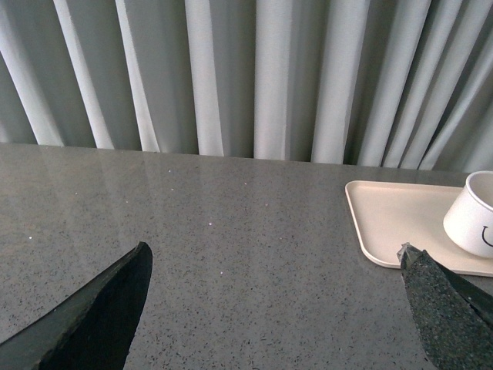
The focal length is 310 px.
Q1. How far is the mug at x=467, y=221 displaced sideways from the gripper fingers?
A1. 27.9 centimetres right

Q2. How far forward until the jaws are level with the mug at x=467, y=221?
A2. 24.3 centimetres

